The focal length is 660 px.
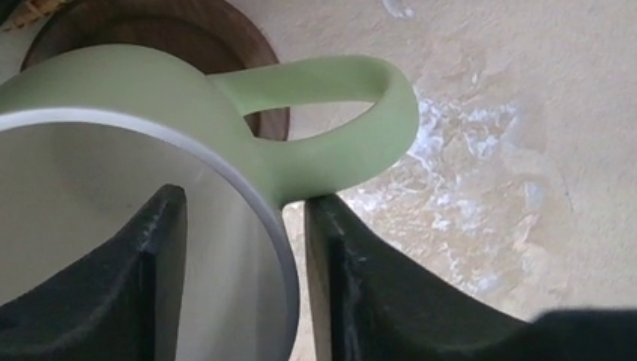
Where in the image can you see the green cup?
(101,134)

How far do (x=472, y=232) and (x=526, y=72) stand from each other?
0.062m

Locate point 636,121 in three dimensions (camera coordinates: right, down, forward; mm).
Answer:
(112, -22, 243)

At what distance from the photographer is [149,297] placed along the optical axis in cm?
9.6

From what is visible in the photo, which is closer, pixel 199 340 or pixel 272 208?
pixel 272 208

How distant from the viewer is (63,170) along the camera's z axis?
0.650ft

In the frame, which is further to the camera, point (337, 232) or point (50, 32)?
point (50, 32)

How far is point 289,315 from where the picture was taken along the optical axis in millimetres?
125

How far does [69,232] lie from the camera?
193 millimetres

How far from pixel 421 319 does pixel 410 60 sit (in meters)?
0.156

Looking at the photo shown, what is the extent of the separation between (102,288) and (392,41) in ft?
0.508

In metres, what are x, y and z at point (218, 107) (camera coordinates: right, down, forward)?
(-0.022, -0.016, 0.140)

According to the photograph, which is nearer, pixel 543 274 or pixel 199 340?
pixel 199 340

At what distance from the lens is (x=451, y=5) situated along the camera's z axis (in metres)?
0.215

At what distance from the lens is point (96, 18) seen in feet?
0.637

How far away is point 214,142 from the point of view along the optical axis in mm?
116

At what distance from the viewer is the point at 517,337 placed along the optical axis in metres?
0.043
